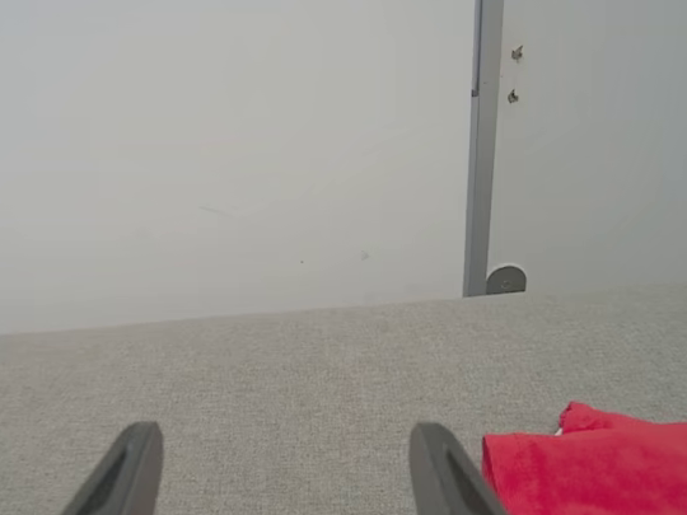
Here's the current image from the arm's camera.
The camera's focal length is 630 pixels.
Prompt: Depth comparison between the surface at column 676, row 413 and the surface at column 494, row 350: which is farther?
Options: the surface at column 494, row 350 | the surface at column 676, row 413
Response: the surface at column 494, row 350

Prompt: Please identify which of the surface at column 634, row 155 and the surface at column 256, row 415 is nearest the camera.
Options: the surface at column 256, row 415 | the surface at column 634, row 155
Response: the surface at column 256, row 415

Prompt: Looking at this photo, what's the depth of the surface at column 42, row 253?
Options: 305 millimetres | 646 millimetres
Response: 646 millimetres

